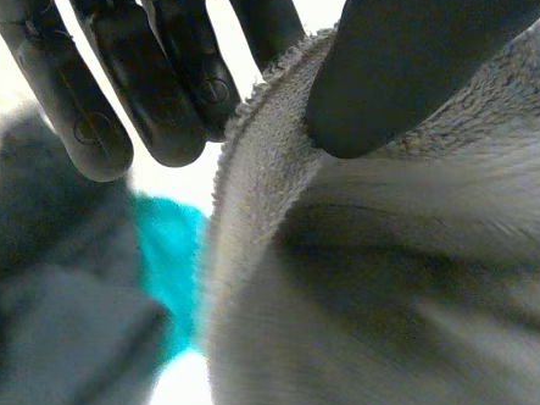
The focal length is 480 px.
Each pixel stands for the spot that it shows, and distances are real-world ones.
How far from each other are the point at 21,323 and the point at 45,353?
0.112 feet

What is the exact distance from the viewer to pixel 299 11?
75.5cm

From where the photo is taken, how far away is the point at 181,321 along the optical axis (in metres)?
0.345

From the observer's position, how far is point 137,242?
0.420 metres

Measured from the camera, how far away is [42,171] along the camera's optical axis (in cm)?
38.9

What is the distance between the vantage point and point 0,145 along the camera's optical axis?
1.261 ft

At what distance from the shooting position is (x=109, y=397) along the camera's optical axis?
284 mm

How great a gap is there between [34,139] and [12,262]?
10.8 cm

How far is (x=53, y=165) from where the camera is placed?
396mm

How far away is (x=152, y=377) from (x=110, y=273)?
0.313 feet

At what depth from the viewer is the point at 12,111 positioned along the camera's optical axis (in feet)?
2.014

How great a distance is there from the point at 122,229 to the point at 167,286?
8.3 centimetres

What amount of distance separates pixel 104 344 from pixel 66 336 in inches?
1.16

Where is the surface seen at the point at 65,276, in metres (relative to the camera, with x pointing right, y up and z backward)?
(-0.149, -0.054, -0.340)

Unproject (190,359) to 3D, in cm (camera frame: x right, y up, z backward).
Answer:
(-5.5, -10.7, -33.2)

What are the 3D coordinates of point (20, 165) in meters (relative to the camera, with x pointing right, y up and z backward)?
(-0.209, 0.031, -0.382)

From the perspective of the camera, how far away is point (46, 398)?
28.3cm
